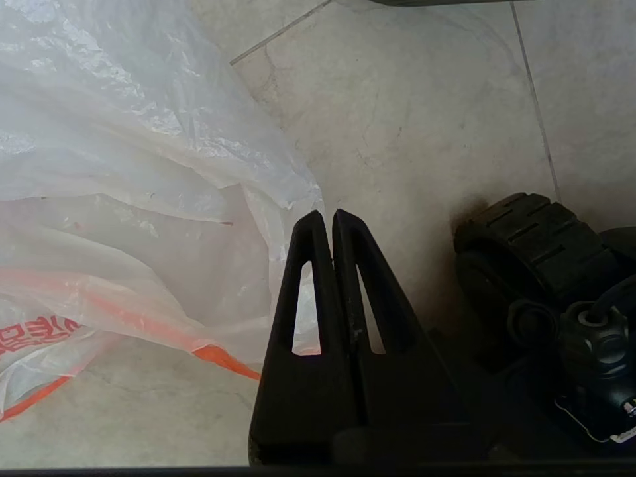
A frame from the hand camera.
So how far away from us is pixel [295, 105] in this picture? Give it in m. Somewhere near 0.348 m.
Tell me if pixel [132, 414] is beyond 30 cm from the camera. yes
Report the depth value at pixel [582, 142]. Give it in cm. Its depth is about 48.1 cm.
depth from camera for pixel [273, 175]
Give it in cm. 18.2 cm.
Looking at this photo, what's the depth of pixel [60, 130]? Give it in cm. Looks like 15.7 cm.
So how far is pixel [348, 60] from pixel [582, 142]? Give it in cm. Best guess: 29.3 cm.
